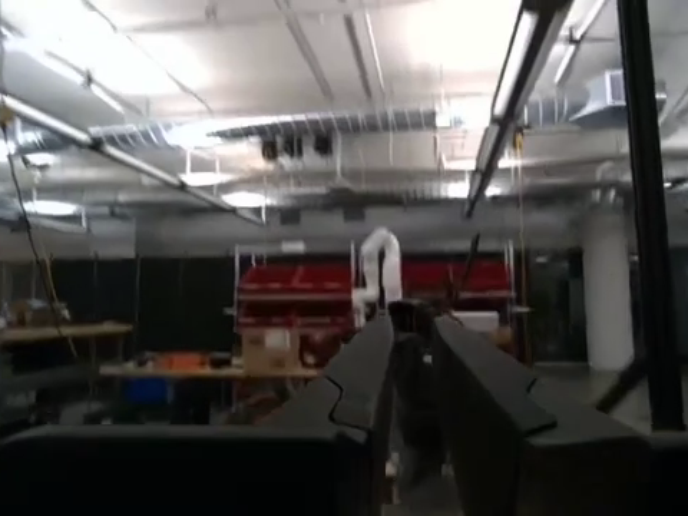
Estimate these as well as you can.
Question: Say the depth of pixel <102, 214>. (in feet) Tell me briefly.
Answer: 16.9 feet or so.

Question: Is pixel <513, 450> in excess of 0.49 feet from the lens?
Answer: no

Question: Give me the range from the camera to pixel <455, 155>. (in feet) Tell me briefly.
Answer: Somewhere near 14.3 feet.

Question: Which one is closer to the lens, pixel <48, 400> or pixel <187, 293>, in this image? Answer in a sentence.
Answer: Pixel <48, 400> is in front.

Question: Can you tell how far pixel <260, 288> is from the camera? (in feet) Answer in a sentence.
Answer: Its depth is about 13.4 feet.

